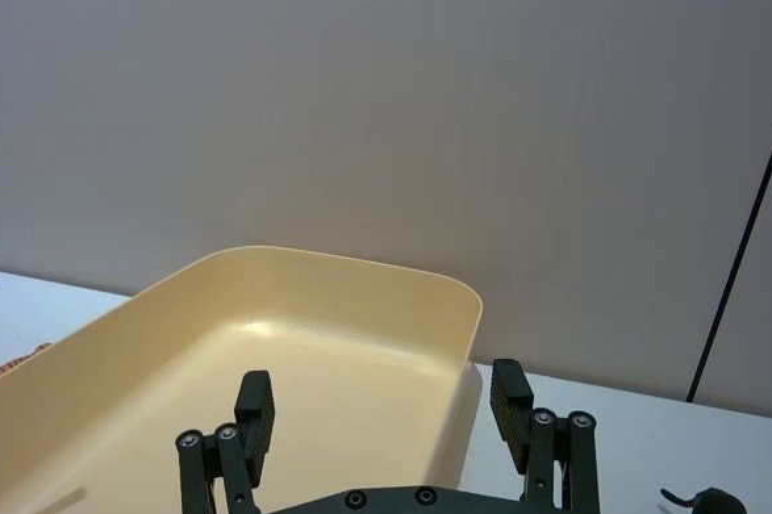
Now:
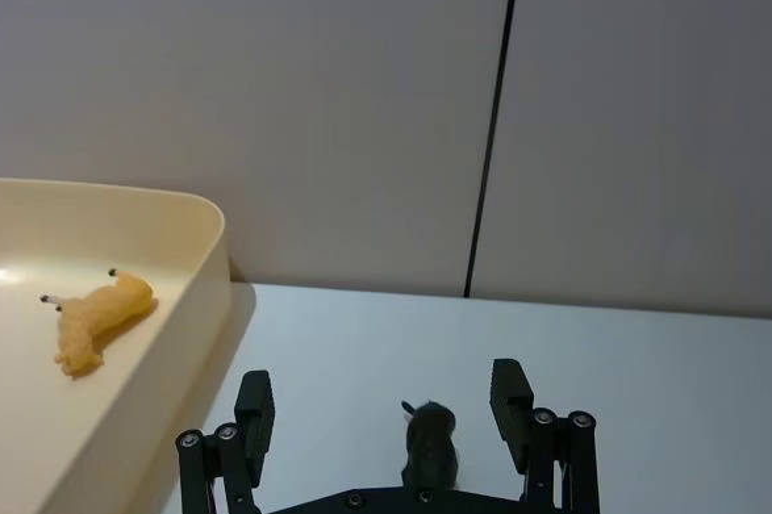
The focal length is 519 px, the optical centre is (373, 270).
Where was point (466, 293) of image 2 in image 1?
[689, 398]
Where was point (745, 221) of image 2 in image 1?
out of view
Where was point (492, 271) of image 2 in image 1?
[722, 380]
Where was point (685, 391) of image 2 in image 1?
out of view
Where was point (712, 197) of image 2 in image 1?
out of view
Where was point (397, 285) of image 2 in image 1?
[613, 382]
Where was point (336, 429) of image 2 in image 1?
hidden
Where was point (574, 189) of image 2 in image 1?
out of view
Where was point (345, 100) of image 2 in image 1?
[600, 204]
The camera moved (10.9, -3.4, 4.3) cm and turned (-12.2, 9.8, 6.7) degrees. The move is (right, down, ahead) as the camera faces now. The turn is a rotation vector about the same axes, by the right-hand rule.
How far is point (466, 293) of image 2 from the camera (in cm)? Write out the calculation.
In image 1: (689, 398)
Lens distortion: small
Corrected for the turn = (689, 398) rotated by (12.2, -9.8, -6.7) degrees = (578, 251)
Disparity in x = 578 − 466 = 112 px
Pixels from centre = 578 − 373 = 205 px
Depth = (focal length × move right − pixels from centre × move ahead) / disparity = (519 × 10.9 − 205 × 4.3) / 112 = (5657.1 − 881.5) / 112 = 4775.6 / 112 = 42.6 cm
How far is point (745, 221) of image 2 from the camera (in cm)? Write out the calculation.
In image 1: out of view, so can't triangulate
Estimated depth ≈ 36.7 cm
